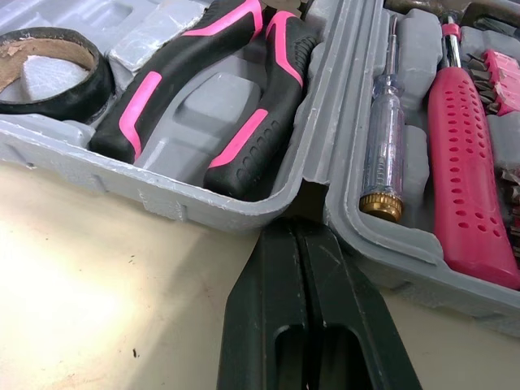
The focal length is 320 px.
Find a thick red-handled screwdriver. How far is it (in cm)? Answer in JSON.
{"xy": [470, 231], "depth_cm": 8.8}
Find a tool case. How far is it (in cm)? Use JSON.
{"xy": [400, 256], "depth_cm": 7.7}
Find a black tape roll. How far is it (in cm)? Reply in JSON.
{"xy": [78, 103], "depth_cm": 9.9}
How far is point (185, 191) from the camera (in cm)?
7.9
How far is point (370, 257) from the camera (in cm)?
7.6
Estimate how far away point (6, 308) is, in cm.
8.5
